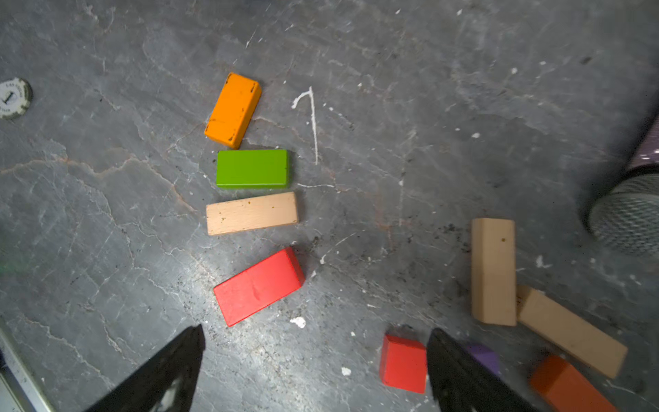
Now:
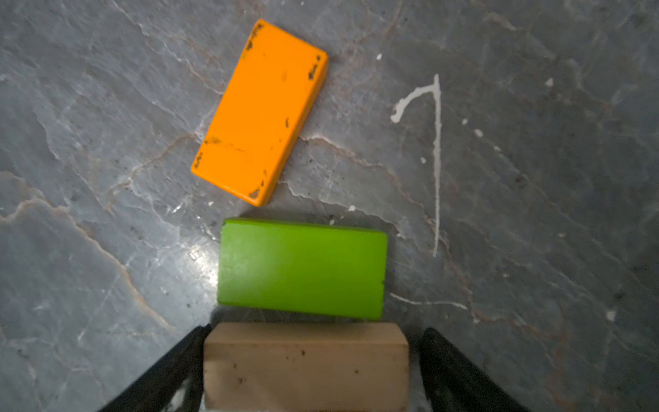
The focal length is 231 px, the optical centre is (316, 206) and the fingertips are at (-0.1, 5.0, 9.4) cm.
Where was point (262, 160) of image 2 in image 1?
[232, 124]
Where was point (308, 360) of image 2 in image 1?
[251, 205]
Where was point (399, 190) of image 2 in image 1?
[298, 136]
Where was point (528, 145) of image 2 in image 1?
[353, 111]
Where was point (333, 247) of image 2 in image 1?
[264, 157]
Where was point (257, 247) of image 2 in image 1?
[231, 160]
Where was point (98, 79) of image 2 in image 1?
[161, 103]
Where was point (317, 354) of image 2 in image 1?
[255, 202]
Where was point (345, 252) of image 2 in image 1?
[269, 158]
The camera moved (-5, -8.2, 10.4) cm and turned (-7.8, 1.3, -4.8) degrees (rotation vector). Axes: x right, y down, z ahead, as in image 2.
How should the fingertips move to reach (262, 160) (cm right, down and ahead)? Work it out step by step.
In image 1: (232, 124)
Lens distortion: small, but non-square pixels can throw off triangulation
Depth ≈ 8.4 cm
Right of the camera = (x − centre x) × depth ÷ focal length = (262 − 316) × 8.4 ÷ 231 = -2.0 cm
Down from the camera = (y − centre y) × depth ÷ focal length = (160 − 206) × 8.4 ÷ 231 = -1.7 cm
From the fingertips = (right, down, depth) − fingertips = (-2.0, -1.7, 8.4) − (-0.1, 5.0, 9.4) = (-1.9, -6.7, -1.0) cm
If I closed now, would that point be between the fingertips? no
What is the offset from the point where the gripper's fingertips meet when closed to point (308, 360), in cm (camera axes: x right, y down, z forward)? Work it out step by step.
In image 1: (251, 205)
Lens distortion: small
Without the rotation = (251, 205) rotated by (7.8, -1.3, 4.8) degrees = (246, 167)
Shift in y = 167 − 360 = -193 px
Pixels from centre = 167 − 206 = -39 px
Depth = (focal length × move down − pixels from centre × move ahead) ÷ shift = (231 × (-8.2) − (-39) × 10.4) ÷ (-193) = (-1894.2 − (-405.6)) ÷ (-193) = -1488.6 ÷ (-193) = 7.7 cm
Right of the camera ≈ -0.3 cm
Down from the camera ≈ 4.8 cm
From the fingertips = (right, down, depth) − fingertips = (-0.3, 4.8, 7.7) − (-0.1, 5.0, 9.4) = (-0.2, -0.2, -1.7) cm
If I closed now, would that point be between the fingertips? maybe
